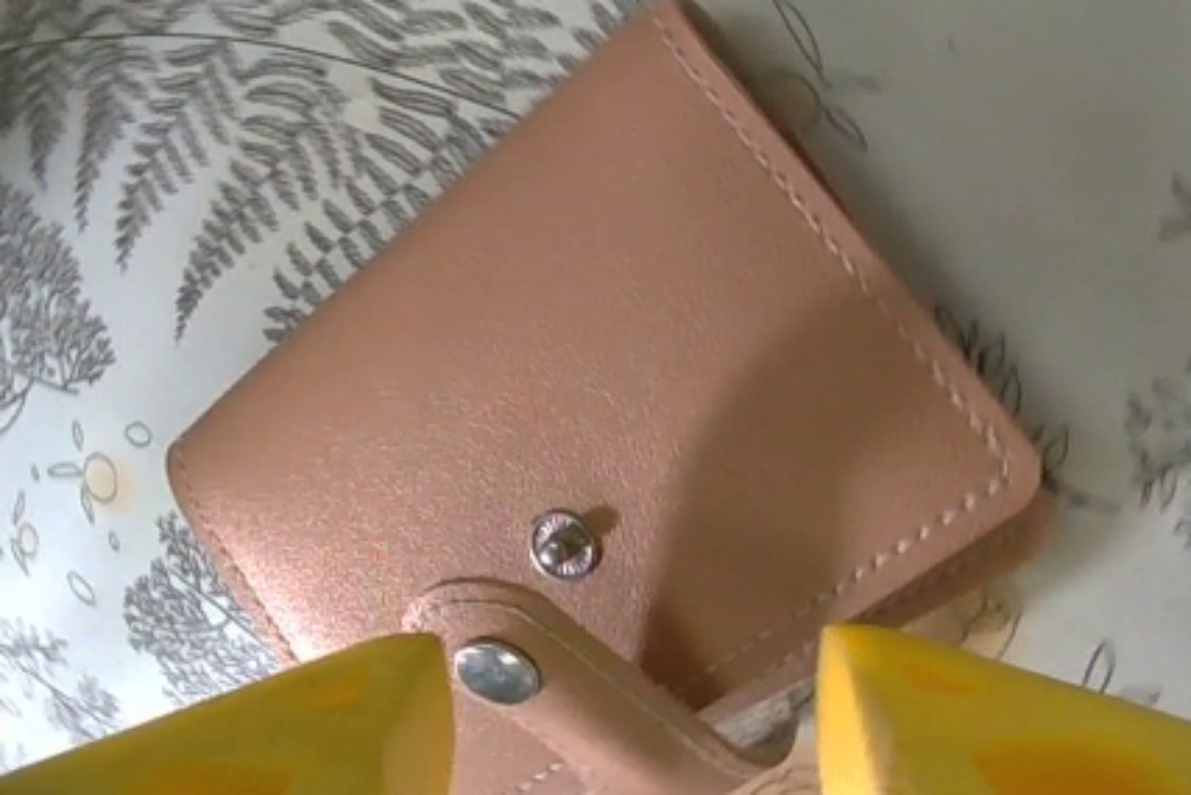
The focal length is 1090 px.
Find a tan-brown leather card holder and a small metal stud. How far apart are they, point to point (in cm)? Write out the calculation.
Tan-brown leather card holder: at (634, 333), depth ≈ 12.6 cm
Small metal stud: at (492, 668), depth ≈ 12.0 cm
Difference across the image ≈ 4.0 cm
Depth difference = 12.6 - 12.0 = 0.6 cm
Distance = sqrt(difference across the image^2 + depth difference^2) = sqrt(4.0^2 + 0.6^2) = 4.0 cm
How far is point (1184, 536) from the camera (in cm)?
12.1
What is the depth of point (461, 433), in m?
0.137
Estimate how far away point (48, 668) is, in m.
0.209
